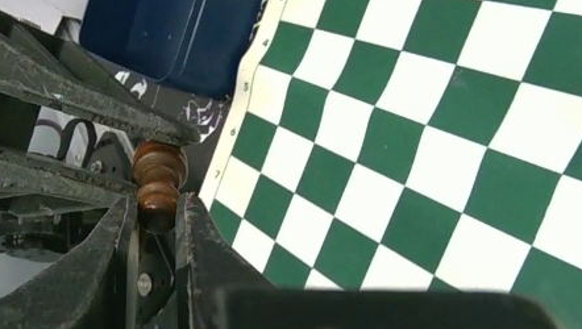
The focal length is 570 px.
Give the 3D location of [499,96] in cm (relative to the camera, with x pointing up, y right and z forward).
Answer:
(3.5, 10.5, 31.6)

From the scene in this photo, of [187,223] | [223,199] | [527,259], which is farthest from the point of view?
[223,199]

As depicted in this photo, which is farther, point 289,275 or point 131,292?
point 289,275

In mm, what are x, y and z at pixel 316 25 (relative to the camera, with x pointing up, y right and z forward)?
(97, 17, 406)

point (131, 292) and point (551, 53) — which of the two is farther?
point (551, 53)

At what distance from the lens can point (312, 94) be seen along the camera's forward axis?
39.9 centimetres

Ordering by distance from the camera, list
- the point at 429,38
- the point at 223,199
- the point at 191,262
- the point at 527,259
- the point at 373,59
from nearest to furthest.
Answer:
the point at 191,262, the point at 527,259, the point at 429,38, the point at 373,59, the point at 223,199

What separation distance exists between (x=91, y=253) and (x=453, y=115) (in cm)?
26.6

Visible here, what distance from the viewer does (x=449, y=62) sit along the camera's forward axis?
33.6 cm

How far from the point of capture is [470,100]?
0.326 meters

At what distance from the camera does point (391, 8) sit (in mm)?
366

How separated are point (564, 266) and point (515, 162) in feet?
0.174

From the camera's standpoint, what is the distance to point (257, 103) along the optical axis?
43.4 centimetres

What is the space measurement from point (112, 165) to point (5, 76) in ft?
1.430

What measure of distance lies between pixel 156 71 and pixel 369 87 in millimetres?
242

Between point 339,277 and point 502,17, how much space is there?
6.86 inches

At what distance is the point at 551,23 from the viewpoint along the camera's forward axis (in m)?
0.304

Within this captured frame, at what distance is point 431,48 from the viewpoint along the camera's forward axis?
0.345 m

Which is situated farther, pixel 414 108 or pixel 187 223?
pixel 414 108

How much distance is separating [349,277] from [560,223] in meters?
0.121

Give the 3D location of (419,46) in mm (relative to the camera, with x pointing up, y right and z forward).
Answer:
(69, 73, 350)

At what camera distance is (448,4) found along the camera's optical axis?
1.122ft

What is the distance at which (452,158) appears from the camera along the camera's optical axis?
1.076 feet
